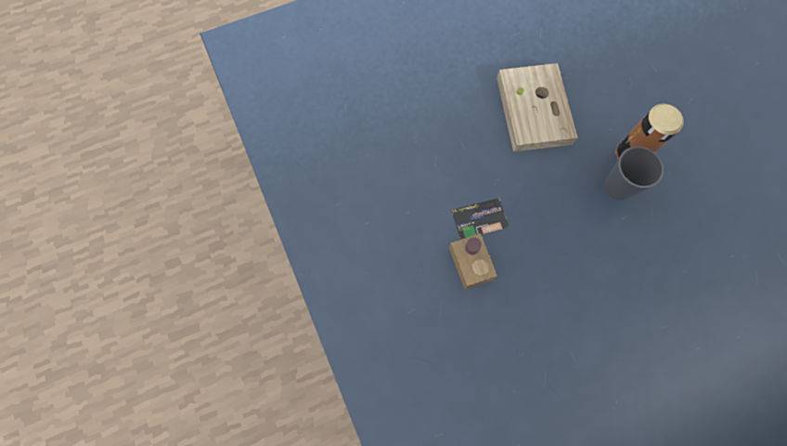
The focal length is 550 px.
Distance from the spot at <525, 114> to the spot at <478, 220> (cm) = 20.7 centimetres
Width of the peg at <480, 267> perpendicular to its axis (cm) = 2.6 centimetres
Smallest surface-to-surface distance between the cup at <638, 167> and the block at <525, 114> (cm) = 7.9 centimetres
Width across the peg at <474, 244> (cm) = 2.3 centimetres
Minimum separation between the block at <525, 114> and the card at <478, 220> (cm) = 9.3 centimetres
